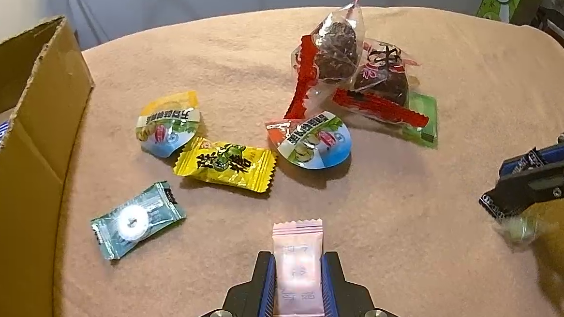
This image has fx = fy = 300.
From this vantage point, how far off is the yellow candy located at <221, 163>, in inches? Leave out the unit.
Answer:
5.5
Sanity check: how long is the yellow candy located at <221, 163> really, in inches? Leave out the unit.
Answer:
1.9
